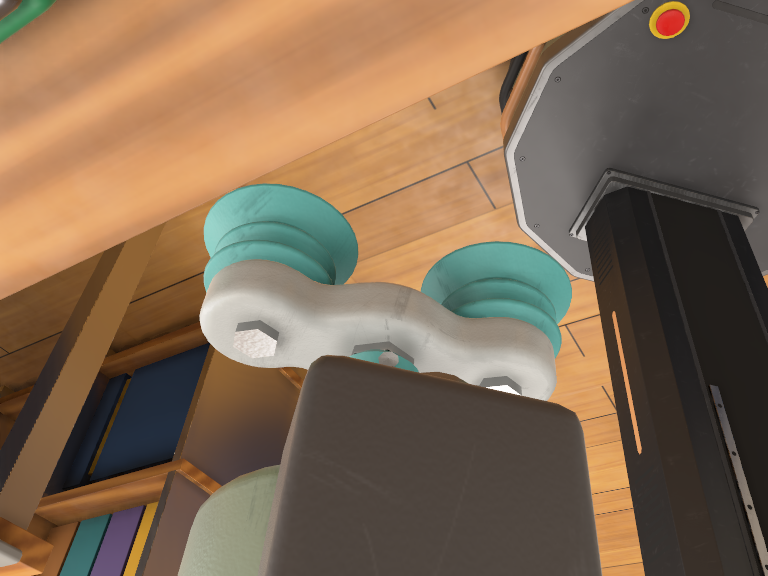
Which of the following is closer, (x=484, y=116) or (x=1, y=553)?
(x=1, y=553)

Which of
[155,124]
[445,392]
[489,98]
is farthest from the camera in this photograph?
[489,98]

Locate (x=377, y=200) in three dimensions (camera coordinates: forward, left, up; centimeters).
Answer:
(145.1, 1.3, 17.8)

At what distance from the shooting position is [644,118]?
3.225 ft

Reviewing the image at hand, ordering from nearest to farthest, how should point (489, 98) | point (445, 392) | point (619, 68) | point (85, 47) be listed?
1. point (445, 392)
2. point (85, 47)
3. point (619, 68)
4. point (489, 98)

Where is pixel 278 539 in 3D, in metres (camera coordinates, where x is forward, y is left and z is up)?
(0.063, 0.009, -0.022)

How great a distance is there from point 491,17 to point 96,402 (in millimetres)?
1691

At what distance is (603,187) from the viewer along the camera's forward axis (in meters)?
1.059

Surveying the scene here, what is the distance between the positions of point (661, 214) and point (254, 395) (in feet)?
3.291

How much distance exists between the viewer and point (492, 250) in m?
0.146

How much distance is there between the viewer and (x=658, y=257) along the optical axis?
945 millimetres

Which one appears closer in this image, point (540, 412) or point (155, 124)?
point (540, 412)

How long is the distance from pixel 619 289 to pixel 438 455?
0.916 metres

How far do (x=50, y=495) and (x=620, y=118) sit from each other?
1.369m

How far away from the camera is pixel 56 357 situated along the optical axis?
1.159 metres

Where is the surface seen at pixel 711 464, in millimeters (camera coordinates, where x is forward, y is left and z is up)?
(729, -334, -180)

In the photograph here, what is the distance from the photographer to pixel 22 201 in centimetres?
45.2

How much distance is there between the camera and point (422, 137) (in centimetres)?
133.4

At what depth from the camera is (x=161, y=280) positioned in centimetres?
167.6

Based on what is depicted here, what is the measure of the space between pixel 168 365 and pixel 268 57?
147.9 centimetres

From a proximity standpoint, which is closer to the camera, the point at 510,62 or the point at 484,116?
the point at 510,62

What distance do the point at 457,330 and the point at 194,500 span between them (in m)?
1.368

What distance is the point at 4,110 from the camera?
1.322 feet
